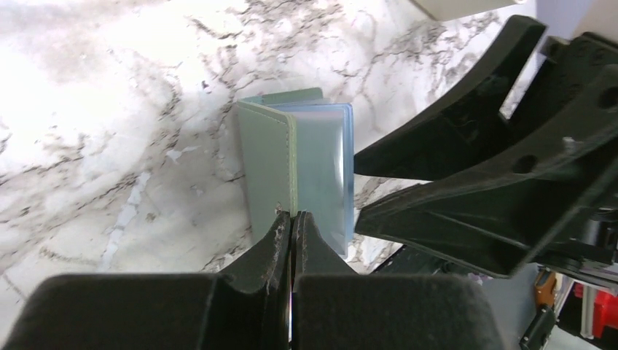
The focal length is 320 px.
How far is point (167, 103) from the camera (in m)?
0.179
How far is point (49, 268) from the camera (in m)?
0.154
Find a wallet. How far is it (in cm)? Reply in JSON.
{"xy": [312, 156], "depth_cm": 17.4}
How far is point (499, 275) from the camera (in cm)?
15.5
